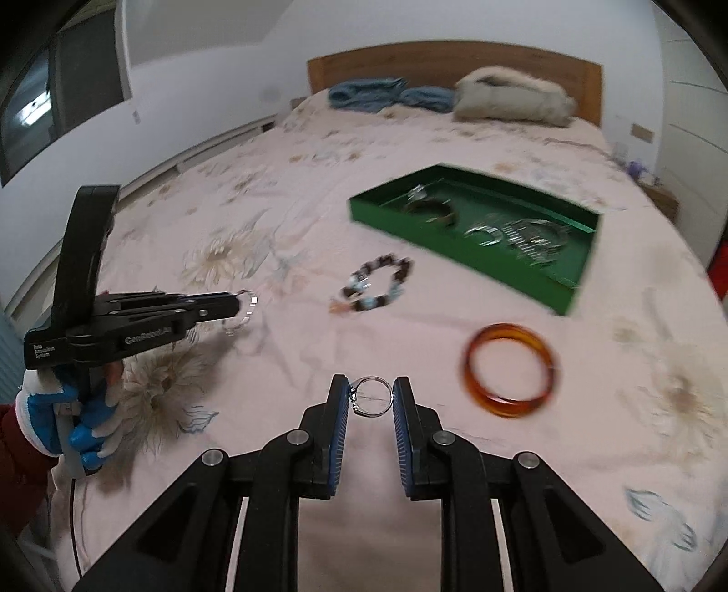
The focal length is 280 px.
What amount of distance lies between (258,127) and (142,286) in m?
2.05

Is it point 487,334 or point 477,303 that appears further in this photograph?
point 477,303

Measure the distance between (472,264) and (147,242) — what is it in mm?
653

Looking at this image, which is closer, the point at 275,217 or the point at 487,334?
the point at 487,334

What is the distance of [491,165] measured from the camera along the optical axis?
505 millimetres

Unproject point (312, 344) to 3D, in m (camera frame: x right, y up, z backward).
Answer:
(-0.047, -0.028, -0.225)

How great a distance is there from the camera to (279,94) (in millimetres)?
1667

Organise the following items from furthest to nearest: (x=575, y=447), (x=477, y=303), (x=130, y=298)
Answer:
(x=477, y=303) > (x=130, y=298) > (x=575, y=447)

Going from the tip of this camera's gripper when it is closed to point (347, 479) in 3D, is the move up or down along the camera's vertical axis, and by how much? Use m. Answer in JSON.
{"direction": "down", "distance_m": 0.066}

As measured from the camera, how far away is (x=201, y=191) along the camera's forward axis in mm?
672

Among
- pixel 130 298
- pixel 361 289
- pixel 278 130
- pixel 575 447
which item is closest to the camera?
pixel 575 447

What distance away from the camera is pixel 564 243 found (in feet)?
0.94

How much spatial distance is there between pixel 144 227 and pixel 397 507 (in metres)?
0.85

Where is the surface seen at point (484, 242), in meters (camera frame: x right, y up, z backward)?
(0.130, 0.077, -0.297)

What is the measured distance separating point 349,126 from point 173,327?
50.98 inches

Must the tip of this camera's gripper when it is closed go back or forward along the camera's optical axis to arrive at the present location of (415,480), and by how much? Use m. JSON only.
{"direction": "back", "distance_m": 0.066}

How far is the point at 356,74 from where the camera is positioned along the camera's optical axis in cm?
132.9

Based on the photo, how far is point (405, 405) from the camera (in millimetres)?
96

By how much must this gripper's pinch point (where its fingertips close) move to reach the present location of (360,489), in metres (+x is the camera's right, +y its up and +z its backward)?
(-0.007, -0.070, -0.014)

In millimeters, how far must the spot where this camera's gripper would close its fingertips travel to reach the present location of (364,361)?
80

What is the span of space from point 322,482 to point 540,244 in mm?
334

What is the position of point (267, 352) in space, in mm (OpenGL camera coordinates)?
(-87, -35, -226)

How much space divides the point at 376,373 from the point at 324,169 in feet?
1.74

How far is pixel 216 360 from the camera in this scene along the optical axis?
223 millimetres

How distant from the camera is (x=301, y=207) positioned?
1.393ft

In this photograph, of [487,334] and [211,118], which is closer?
[487,334]

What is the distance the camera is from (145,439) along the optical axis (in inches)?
6.53
